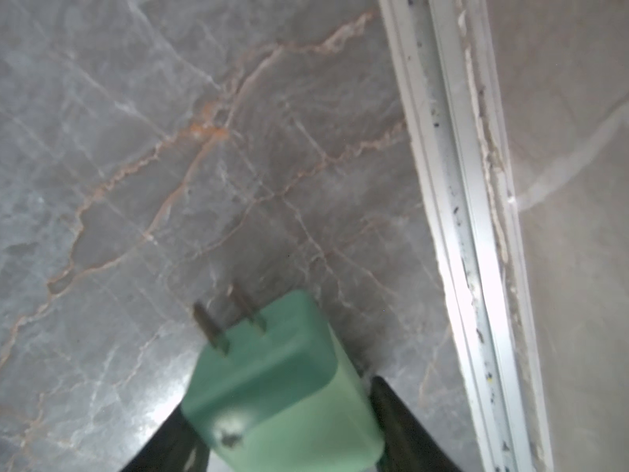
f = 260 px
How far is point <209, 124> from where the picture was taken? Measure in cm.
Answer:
Somewhere near 7.4 cm.
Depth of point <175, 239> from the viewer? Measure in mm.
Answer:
It's 81 mm away.
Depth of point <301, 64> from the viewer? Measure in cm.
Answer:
Its depth is about 7.4 cm.
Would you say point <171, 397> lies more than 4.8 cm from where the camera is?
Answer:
Yes
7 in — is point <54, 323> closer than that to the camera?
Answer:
Yes
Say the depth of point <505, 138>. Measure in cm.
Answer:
10.3 cm from the camera.
